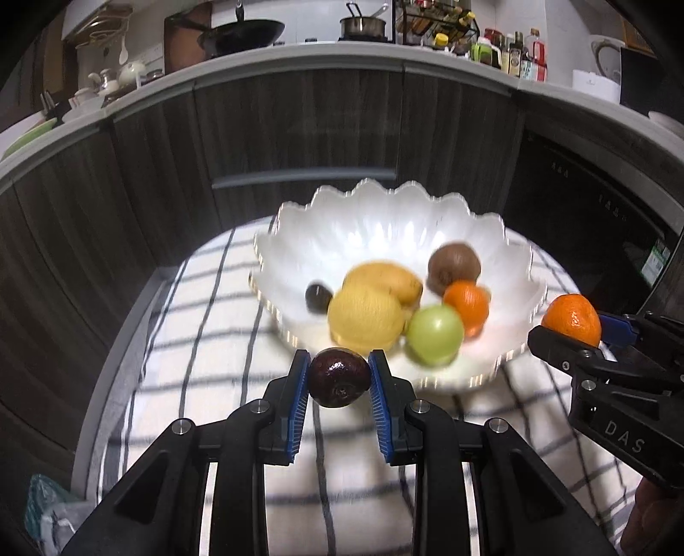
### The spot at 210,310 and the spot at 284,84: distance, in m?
Straight line: 0.637m.

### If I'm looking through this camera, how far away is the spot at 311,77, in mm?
Depth: 525mm.

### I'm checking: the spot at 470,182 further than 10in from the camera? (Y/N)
Y

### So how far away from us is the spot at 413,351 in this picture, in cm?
It's about 21.7cm away.

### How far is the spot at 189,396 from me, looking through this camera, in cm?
19.0cm.

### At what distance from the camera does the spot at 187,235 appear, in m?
That's 0.862m.

